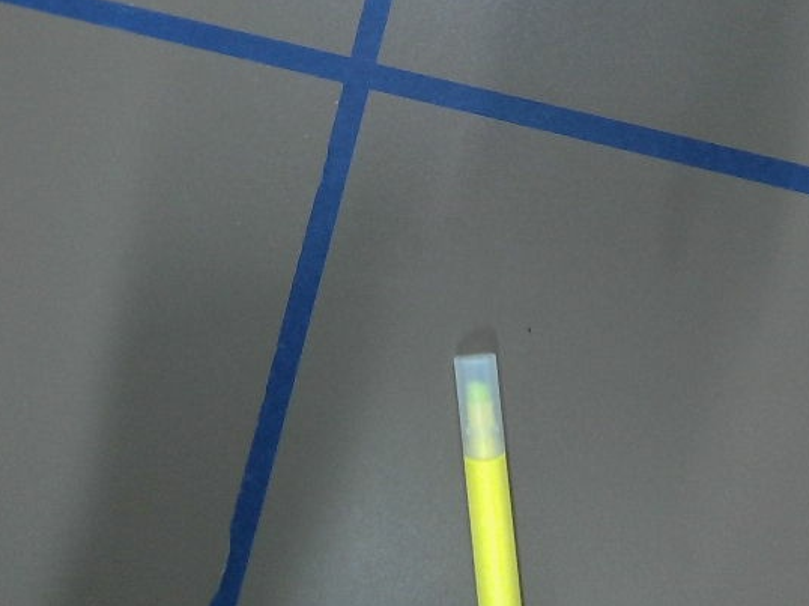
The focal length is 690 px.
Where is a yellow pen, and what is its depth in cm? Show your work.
Location: (477, 381)
Edges: (467, 485), (507, 481)
Apparent size = √((507 − 467)² + (485 − 481)²) = 40 px
Real size ≈ 1.5 cm
Depth = focal length × real size ÷ apparent size = 690 × 1.5 ÷ 40 = 25.9 cm
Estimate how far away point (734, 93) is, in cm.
26.0
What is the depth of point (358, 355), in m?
0.264
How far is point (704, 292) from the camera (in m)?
0.260
